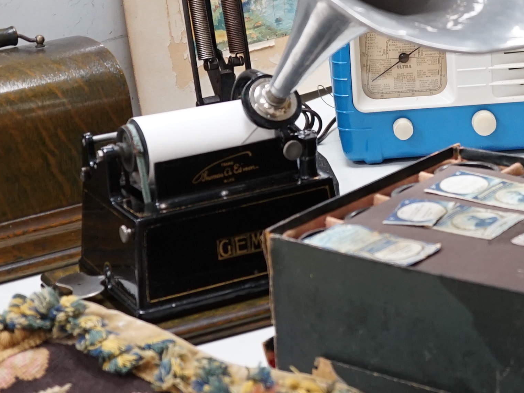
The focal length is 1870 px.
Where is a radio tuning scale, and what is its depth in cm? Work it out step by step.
Location: (400, 67)
Edges: (359, 59), (446, 78)
Apparent span = √((446 - 359)² + (78 - 59)²) = 89 px
Real span ≈ 8.8 cm
Distance from the camera = focal length × real span / apparent span = 1870 × 8.8 / 89 = 184.9 cm
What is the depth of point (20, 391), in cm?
140.8
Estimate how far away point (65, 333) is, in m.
1.456
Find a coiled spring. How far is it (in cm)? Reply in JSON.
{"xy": [232, 15], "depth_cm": 171.2}
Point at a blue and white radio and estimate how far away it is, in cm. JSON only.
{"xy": [482, 91], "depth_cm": 184.3}
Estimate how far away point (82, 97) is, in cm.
171.2
